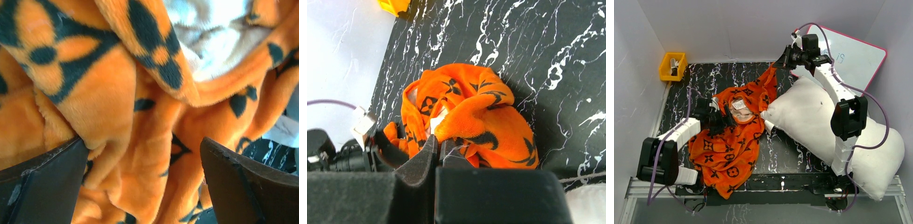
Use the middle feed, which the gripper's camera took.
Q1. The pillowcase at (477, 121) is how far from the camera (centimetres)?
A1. 17.6 cm

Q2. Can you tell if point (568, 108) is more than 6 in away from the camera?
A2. yes

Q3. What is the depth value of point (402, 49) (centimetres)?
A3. 62.9 cm

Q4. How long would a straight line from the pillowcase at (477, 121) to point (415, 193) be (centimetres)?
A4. 13.3 cm

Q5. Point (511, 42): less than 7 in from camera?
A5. no

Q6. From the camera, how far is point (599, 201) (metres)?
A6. 0.199 m

